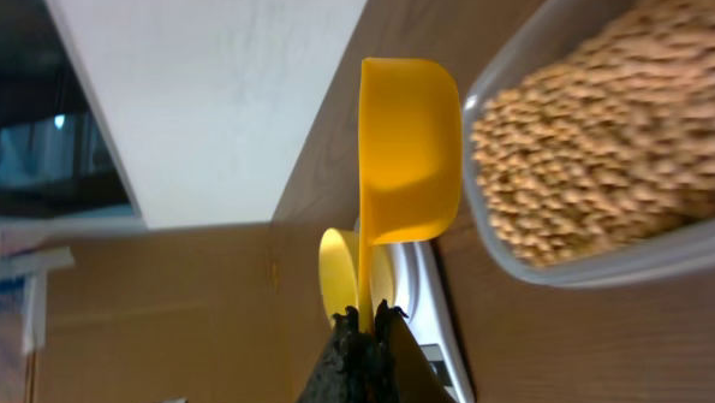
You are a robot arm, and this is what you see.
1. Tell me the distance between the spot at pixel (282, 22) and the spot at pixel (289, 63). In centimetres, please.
7.9cm
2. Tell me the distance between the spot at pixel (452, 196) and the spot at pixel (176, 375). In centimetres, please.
111.1cm
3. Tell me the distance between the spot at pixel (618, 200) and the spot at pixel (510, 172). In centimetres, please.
5.3cm
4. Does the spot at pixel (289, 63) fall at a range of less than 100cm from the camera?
yes
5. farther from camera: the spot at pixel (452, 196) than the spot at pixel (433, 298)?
no
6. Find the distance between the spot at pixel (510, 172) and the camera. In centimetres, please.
20.4cm
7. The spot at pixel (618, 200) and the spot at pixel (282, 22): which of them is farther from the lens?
the spot at pixel (282, 22)
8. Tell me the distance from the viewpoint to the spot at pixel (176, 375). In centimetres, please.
99.6cm
